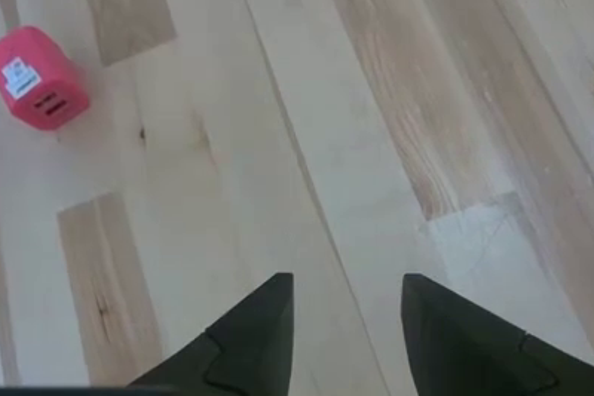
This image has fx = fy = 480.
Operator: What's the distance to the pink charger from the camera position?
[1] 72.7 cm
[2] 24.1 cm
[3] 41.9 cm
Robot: [2] 24.1 cm
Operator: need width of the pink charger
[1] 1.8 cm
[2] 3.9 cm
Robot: [2] 3.9 cm
